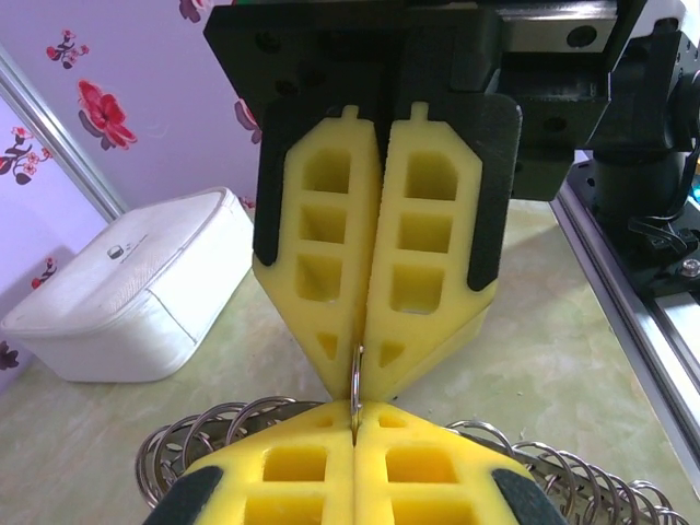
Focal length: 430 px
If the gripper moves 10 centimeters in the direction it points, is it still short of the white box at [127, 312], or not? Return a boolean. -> true
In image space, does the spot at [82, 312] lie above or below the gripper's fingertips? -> above
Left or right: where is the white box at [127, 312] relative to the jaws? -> left
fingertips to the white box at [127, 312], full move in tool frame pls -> 21.9 centimeters left, 16.9 centimeters down, 26.1 centimeters forward
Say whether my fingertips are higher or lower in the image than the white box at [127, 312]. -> lower
